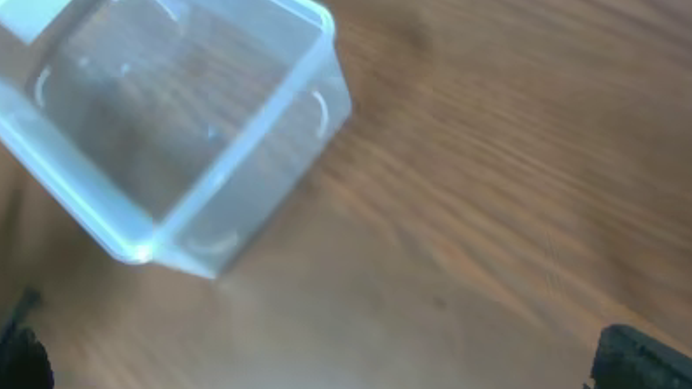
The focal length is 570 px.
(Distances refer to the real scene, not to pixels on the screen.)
Query: Please compute the straight-line distance between the spot at x=282, y=282 and the spot at x=353, y=28. No need to be exact.
Result: 20cm
Query: how far apart the spot at x=125, y=297 and the spot at x=629, y=90
No need to be exact.
Result: 37cm
Query: How far from the camera would you say the spot at x=353, y=28 is? No need to be exact.
Result: 43cm
Query: Let me know the depth of the spot at x=514, y=221. No need to be exact.
Result: 35cm
Query: How much distance lies between the spot at x=142, y=316 and the spot at x=514, y=221, point to point? No need to be exact.
Result: 26cm
Query: What's the range from the camera to the spot at x=540, y=125? No need to be exact.
Result: 37cm
Query: Checking: how far is the spot at x=629, y=90 from my camera right now? No need to be exact.
Result: 36cm
